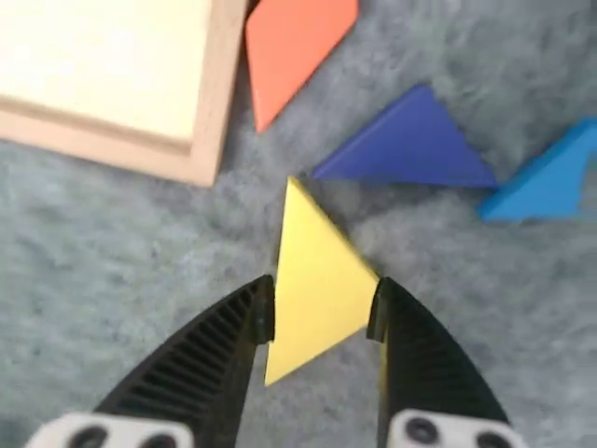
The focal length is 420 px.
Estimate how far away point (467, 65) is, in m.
0.143
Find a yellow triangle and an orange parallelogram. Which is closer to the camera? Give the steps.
Yellow triangle: pixel (317, 271), depth ≈ 16.7 cm
Orange parallelogram: pixel (294, 48), depth ≈ 13.5 cm
Depths: 13.5 < 16.7
Closer: orange parallelogram
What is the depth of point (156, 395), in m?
0.081
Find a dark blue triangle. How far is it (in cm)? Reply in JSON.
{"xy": [410, 150], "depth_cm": 14.9}
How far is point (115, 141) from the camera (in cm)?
14.8
